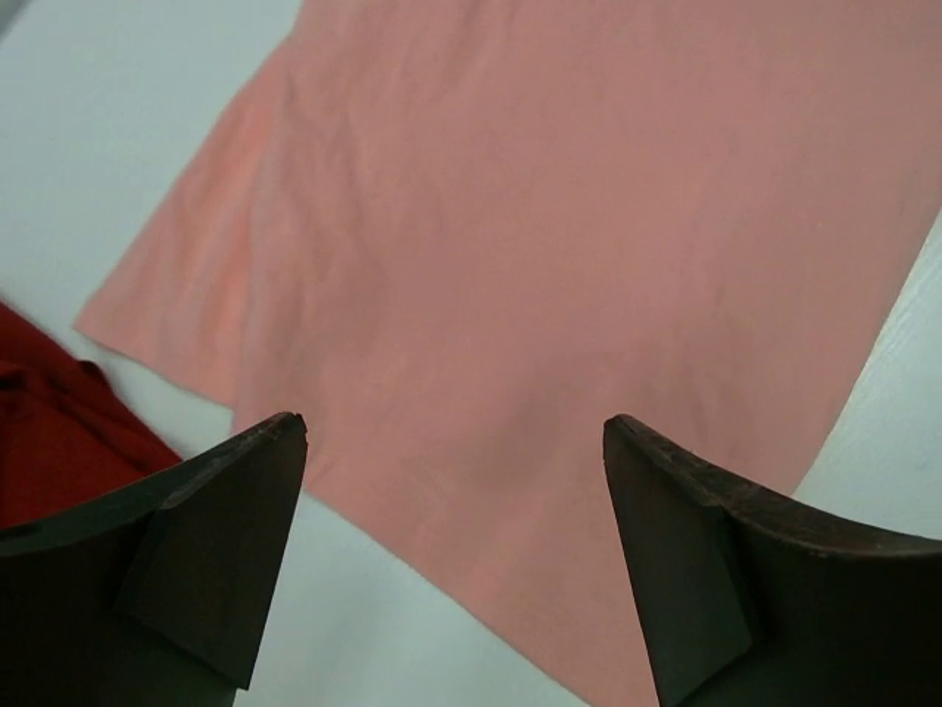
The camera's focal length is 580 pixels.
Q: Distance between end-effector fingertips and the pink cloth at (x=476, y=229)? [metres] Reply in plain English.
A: The gap between the jaw tips and the pink cloth is about 0.206 metres.
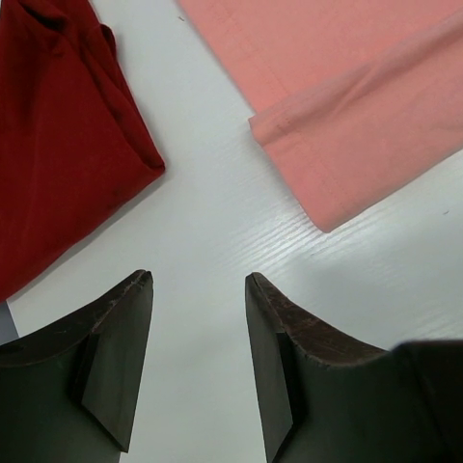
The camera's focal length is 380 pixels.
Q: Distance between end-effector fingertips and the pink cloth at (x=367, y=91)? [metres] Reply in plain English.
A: The gap between the jaw tips and the pink cloth is about 0.157 metres.
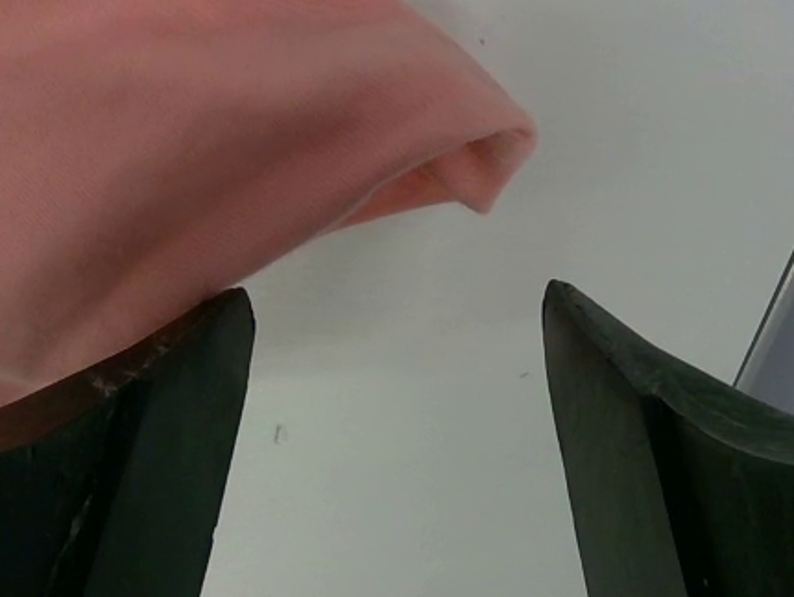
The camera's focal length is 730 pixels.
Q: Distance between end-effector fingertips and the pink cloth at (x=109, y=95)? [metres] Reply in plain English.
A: The gap between the jaw tips and the pink cloth is about 0.070 metres.
